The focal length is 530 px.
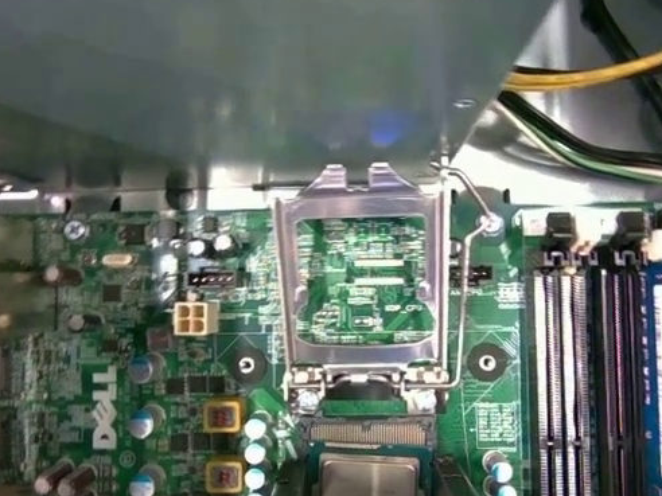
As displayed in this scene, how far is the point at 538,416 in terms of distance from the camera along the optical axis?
15.9 centimetres

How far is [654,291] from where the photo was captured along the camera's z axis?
0.482ft

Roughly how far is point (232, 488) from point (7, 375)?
0.271 feet

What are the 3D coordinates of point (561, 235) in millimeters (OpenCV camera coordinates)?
(64, -3, 147)

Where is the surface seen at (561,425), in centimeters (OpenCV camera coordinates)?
(7.0, 5.4, 15.7)

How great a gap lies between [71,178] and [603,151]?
16.4cm

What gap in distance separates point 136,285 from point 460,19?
13.6 centimetres

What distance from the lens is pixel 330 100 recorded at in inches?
4.04

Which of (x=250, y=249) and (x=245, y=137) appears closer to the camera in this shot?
(x=245, y=137)

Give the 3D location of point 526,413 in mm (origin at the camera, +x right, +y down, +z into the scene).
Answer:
(61, 52, 162)

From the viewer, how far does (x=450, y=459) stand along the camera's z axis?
15.7cm

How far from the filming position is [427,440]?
160 mm

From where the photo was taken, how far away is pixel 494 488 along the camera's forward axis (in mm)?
158

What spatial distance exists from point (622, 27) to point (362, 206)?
11.5 cm

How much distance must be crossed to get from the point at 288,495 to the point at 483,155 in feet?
0.398

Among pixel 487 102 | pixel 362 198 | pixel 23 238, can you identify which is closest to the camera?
pixel 487 102

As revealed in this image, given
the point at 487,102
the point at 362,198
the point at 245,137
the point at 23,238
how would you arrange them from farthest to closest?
the point at 23,238, the point at 362,198, the point at 245,137, the point at 487,102

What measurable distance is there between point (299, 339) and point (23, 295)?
8.3 centimetres

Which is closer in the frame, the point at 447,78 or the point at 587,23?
the point at 447,78

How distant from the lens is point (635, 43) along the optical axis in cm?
17.9

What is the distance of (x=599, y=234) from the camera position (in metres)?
0.147

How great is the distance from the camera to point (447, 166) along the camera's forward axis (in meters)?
0.149

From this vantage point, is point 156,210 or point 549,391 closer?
point 549,391
